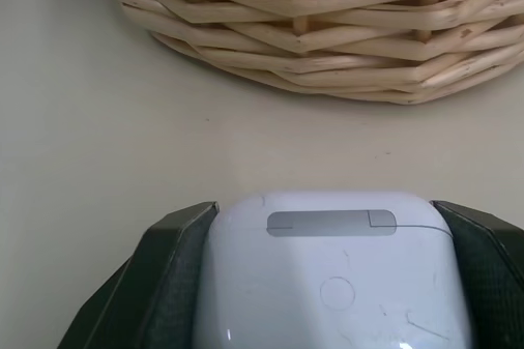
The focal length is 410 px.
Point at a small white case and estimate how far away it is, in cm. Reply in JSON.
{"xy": [331, 304], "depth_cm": 7.2}
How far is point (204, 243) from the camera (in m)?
0.084
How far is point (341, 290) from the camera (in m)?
0.074
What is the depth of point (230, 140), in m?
0.124
